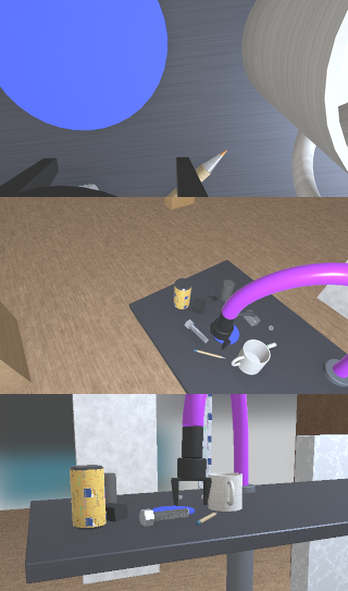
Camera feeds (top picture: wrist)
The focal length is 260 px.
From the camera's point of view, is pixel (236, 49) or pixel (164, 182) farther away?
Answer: Pixel (164, 182).
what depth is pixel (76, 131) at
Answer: Roughly 15.9 centimeters.
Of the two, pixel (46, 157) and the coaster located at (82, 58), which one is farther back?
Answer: Pixel (46, 157).
